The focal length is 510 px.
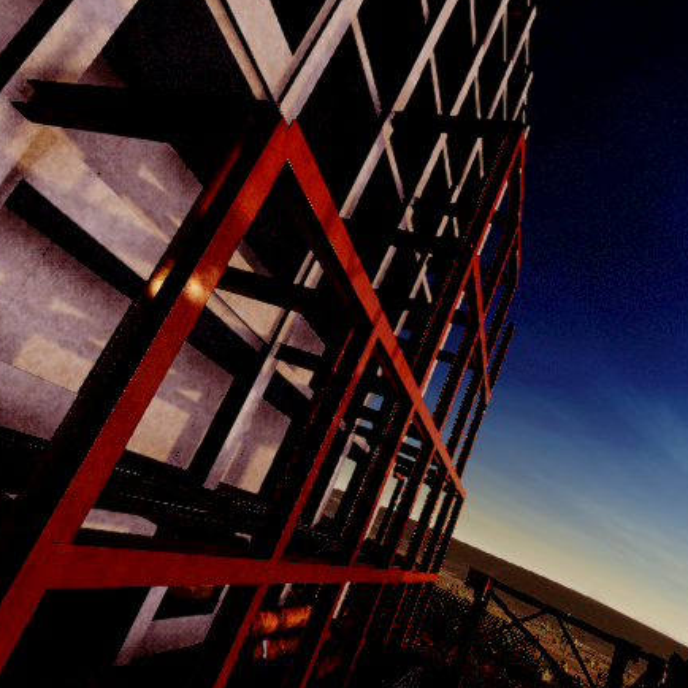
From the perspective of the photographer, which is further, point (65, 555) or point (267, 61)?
point (267, 61)

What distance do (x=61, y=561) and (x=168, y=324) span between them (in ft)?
6.23

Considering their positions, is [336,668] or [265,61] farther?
[336,668]

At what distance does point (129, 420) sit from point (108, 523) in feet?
44.7

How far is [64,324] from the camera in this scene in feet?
39.7

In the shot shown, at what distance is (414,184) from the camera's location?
1883cm

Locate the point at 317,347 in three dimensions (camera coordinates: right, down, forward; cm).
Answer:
(-132, 19, 2460)

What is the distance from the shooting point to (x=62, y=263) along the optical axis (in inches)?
457

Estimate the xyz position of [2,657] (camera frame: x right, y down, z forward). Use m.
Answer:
(-2.35, 2.15, 3.45)

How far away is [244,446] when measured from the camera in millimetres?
21137

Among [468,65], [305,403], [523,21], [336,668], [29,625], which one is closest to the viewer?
[29,625]

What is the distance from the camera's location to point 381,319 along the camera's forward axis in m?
8.13

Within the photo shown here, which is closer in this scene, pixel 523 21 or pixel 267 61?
pixel 267 61

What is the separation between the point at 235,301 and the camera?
11261 mm

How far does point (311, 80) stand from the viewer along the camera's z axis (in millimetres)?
11197

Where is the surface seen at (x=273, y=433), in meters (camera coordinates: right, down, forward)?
(-3.25, 4.07, 23.03)

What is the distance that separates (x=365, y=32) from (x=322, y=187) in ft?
49.4

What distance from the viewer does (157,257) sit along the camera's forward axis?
29.2 feet

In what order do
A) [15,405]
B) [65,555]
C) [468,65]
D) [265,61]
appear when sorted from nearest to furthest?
1. [65,555]
2. [15,405]
3. [265,61]
4. [468,65]

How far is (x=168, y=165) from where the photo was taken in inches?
533

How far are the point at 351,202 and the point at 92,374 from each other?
38.1 feet

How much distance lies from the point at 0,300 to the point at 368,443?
54.0ft

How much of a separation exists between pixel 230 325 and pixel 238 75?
5.20 meters
